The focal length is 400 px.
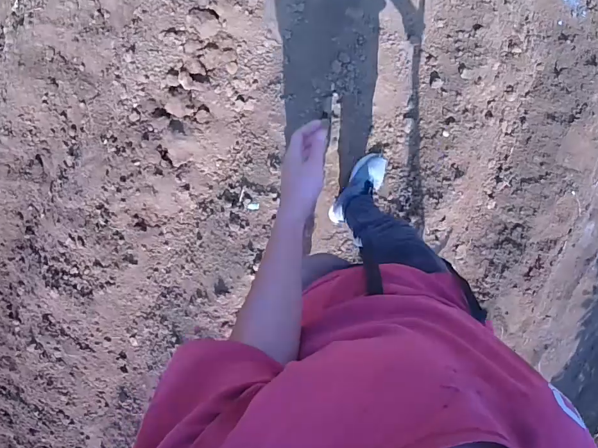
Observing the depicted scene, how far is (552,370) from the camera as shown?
1.507 meters

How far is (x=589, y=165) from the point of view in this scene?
130.2 cm

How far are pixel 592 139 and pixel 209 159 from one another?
152.3 centimetres

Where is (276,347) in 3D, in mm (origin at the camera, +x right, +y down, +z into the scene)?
(-27, 143, 440)

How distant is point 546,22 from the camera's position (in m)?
1.250

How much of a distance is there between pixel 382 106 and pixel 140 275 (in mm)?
1051

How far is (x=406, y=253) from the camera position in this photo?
71.1 cm

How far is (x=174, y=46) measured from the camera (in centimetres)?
115.5

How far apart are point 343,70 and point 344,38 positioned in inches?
4.96

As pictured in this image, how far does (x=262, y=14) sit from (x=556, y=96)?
1197 mm

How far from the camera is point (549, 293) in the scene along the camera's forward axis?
1.425m

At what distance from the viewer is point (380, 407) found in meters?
0.223

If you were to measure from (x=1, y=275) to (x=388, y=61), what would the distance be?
172.8cm

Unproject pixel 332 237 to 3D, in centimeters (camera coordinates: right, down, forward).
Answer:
(11.4, 4.6, 135.3)

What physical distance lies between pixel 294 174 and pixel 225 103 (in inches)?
30.80

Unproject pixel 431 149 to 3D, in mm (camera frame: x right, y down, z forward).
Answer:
(470, -261, 1333)

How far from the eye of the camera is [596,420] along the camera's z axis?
1.560 meters

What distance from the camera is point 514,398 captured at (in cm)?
22.3
